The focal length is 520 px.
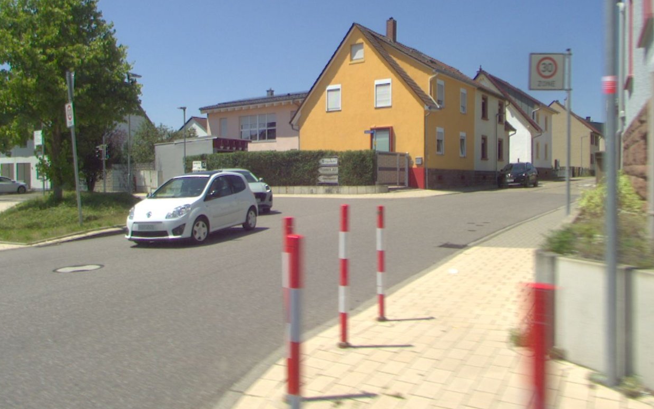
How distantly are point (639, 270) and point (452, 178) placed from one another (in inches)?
1168

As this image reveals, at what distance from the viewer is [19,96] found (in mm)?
15601

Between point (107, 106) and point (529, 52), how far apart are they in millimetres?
13214

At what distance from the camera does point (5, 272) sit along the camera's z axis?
26.3ft

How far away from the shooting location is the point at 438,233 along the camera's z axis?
1176cm

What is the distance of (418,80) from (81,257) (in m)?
24.6

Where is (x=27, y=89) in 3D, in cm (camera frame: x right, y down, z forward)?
(-955, -351, 1589)

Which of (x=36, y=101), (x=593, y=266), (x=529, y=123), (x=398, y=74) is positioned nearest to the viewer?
(x=593, y=266)

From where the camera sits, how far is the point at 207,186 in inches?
432

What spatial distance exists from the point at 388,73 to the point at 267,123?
1253 cm

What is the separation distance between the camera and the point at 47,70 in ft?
51.5

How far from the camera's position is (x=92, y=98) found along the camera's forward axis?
16.1 m

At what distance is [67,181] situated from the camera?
58.9 ft

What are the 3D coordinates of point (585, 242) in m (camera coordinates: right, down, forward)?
(2.22, 0.31, 4.59)

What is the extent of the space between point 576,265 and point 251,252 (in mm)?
6456

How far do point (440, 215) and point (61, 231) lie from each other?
412 inches

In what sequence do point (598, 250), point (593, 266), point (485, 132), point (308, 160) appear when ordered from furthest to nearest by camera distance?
point (485, 132), point (308, 160), point (598, 250), point (593, 266)

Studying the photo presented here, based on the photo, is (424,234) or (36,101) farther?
(36,101)

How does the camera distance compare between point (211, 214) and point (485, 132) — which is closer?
point (211, 214)

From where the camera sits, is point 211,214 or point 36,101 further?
point 36,101

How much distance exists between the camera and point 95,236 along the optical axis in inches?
498

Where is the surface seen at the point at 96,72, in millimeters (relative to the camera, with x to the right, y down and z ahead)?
(-7471, -4099, 16265)

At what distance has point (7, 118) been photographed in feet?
52.7
